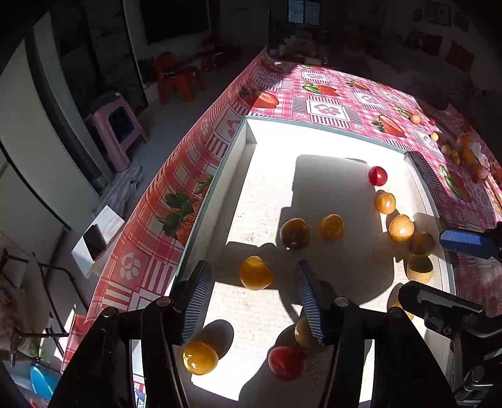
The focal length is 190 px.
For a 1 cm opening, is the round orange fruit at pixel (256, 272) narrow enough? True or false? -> False.
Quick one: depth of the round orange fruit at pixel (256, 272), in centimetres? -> 11.6
